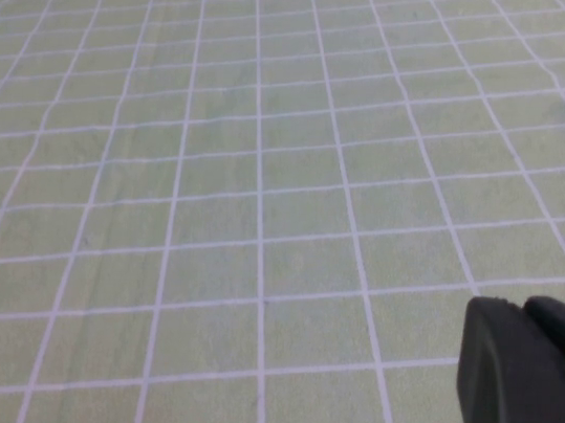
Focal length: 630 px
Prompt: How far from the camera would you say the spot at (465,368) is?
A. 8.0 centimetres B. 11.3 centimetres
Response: B. 11.3 centimetres

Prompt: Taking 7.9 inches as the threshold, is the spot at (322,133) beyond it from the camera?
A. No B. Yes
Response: B. Yes

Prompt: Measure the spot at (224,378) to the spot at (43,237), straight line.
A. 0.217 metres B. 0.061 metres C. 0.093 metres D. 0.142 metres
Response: D. 0.142 metres

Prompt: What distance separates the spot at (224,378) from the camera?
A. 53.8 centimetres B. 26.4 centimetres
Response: B. 26.4 centimetres

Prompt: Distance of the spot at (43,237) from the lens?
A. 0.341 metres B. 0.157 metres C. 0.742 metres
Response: A. 0.341 metres

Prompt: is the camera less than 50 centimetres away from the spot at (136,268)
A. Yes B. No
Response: A. Yes

